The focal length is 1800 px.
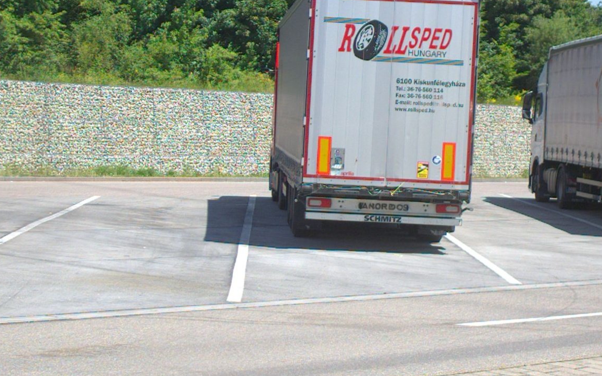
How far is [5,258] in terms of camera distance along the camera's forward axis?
75.5 ft

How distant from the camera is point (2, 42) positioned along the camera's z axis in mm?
51705

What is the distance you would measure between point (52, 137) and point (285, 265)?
27119 mm

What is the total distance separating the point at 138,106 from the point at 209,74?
5507mm

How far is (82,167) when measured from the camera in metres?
50.5

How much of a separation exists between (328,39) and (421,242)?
3.59 m

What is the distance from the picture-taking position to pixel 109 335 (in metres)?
15.2

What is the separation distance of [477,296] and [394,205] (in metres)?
6.56

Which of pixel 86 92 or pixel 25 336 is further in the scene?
pixel 86 92

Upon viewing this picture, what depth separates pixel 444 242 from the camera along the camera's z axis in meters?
29.2

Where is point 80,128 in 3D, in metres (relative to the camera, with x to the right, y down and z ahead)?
(-6.22, -1.67, 50.65)

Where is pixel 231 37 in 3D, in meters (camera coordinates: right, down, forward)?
(-2.29, -4.93, 59.18)

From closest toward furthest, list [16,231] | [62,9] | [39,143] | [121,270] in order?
[121,270] → [16,231] → [39,143] → [62,9]

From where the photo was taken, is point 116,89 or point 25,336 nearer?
point 25,336

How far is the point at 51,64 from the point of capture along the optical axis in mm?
51955

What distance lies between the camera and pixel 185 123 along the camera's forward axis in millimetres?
53483

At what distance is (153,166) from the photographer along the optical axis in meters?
51.9

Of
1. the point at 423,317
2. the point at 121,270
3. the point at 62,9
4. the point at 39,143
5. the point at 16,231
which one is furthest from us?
the point at 62,9

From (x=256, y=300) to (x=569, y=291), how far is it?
13.9 ft

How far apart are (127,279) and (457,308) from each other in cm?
430

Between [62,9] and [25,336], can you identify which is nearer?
[25,336]

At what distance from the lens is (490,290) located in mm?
21547

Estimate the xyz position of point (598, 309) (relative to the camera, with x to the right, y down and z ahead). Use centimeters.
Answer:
(309, 125, 1866)
